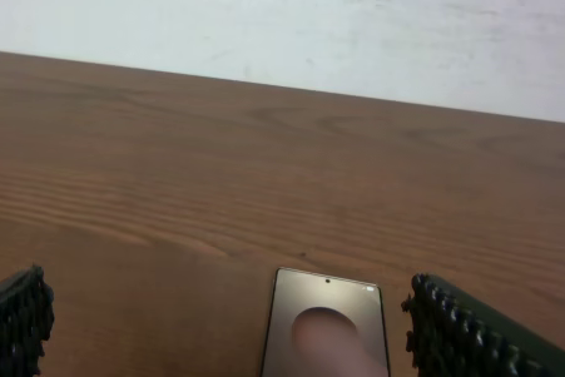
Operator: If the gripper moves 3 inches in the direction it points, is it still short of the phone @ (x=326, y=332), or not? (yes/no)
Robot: yes
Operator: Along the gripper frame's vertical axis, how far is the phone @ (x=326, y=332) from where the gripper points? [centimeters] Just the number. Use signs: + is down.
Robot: +15.4
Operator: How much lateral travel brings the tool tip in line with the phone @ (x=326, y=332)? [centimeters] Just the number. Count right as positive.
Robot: +5.9
